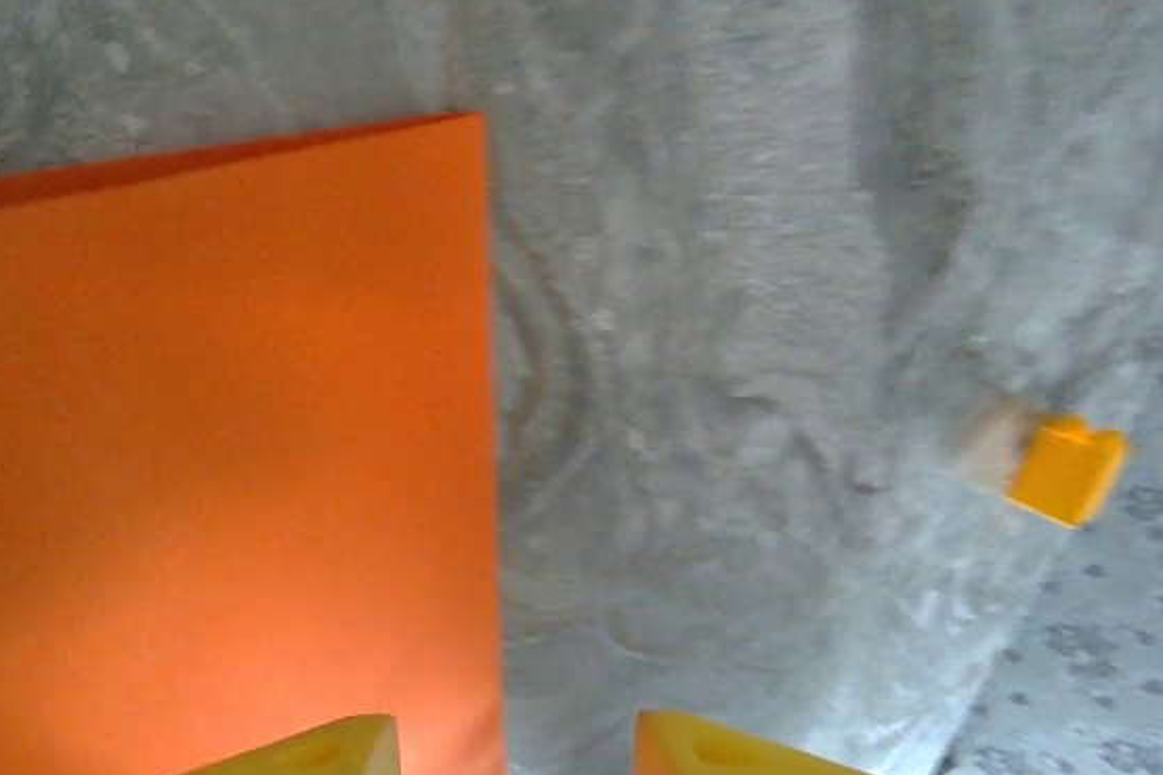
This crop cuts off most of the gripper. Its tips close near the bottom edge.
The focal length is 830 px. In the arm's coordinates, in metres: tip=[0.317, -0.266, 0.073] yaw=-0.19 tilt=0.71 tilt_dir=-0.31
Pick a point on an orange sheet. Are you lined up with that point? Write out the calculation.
Orange sheet: at (158, 452)
Where the gripper would land if lowered straight down: (301, 556)
Offset right in the picture ≈ -0.017 m
Offset up in the picture ≈ 0.025 m
Picture right, in the arm's axes = (cos(yaw), sin(yaw)) = (cos(-0.19), sin(-0.19)) = (0.982, -0.189)
Picture up, in the arm's axes = (-sin(yaw), cos(yaw)) = (0.189, 0.982)
Move = offset right × picture right + offset up × picture up = -0.017 × (0.982, -0.189) + 0.025 × (0.189, 0.982) = (-0.012, 0.028) m
Goal = tip + move = (0.317, -0.266) + (-0.012, 0.028) = (0.305, -0.238) m
Distance to move = √((-0.012)² + 0.028²) = 0.030 m
Lined up (within 0.02 m)? 0.030 ≥ 0.02, so no
